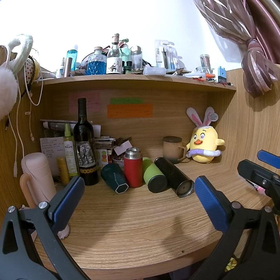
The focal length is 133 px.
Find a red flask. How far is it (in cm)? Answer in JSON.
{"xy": [132, 167], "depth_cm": 40.6}
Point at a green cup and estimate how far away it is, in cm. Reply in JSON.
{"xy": [154, 178], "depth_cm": 37.9}
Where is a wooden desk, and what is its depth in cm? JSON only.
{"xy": [140, 232], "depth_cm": 24.4}
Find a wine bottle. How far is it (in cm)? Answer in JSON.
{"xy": [85, 146], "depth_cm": 39.2}
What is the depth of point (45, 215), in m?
0.055
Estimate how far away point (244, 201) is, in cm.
28.3
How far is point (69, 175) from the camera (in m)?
0.434
